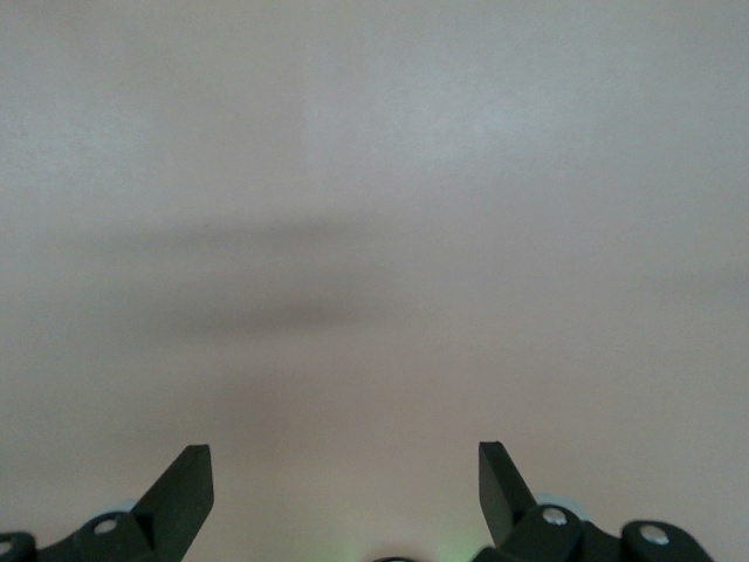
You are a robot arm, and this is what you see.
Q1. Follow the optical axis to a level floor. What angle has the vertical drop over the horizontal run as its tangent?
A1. 75 deg

